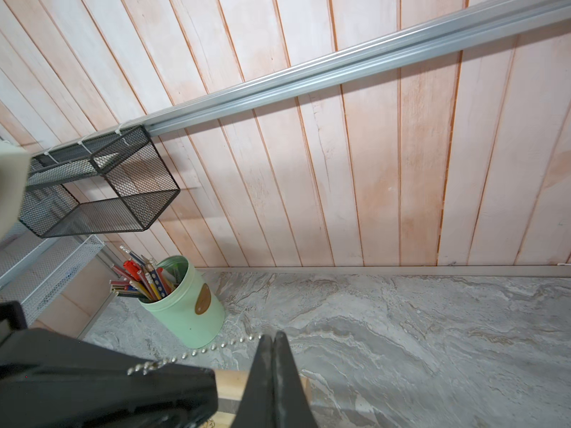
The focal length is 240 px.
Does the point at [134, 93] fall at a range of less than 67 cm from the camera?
Yes.

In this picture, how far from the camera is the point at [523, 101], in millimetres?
Approximately 303 mm.

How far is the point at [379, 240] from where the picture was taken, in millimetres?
Approximately 485 mm.

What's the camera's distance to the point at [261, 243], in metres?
Approximately 0.580 m.

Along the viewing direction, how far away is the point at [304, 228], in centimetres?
Approximately 51.9 cm.

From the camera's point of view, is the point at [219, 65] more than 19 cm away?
Yes.

